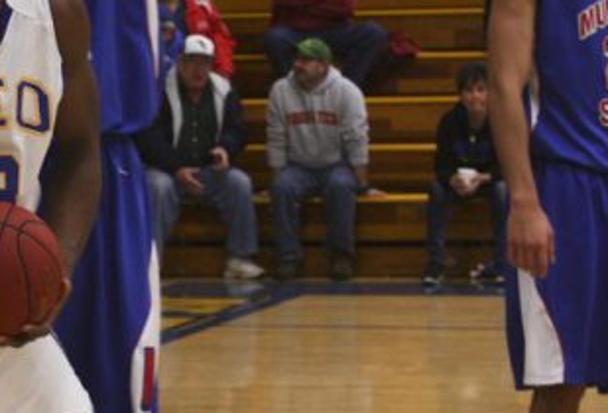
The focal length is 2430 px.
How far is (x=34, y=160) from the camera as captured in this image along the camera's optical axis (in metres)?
3.95

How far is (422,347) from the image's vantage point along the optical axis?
33.5 ft

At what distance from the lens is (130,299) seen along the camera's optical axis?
4.39 metres

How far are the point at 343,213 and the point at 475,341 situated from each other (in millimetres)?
2719

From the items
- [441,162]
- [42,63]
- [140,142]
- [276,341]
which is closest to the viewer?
[42,63]

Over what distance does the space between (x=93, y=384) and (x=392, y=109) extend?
1005cm

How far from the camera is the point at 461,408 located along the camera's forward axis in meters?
8.54

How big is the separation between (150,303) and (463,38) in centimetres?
1075

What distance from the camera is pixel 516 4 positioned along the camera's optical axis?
5186mm

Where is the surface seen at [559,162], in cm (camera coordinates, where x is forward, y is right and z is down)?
(525, 55, -9)

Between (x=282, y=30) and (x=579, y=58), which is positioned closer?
(x=579, y=58)

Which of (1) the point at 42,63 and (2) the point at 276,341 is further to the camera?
(2) the point at 276,341

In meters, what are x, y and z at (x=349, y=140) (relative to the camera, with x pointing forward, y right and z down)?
(13.16, 0.24, -0.35)

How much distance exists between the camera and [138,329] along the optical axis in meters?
4.39

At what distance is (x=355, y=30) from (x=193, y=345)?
14.7 ft

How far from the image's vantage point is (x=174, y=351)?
10.1m

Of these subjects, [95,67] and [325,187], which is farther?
[325,187]

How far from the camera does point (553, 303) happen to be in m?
5.20

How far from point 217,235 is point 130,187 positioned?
9009 millimetres

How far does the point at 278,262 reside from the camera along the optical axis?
13.0 metres

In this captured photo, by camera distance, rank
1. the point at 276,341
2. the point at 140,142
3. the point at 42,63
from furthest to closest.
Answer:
the point at 276,341 > the point at 140,142 > the point at 42,63

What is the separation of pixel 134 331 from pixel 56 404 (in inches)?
18.6

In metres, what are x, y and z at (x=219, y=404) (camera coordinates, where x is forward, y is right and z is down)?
(8.66, -0.30, 0.70)
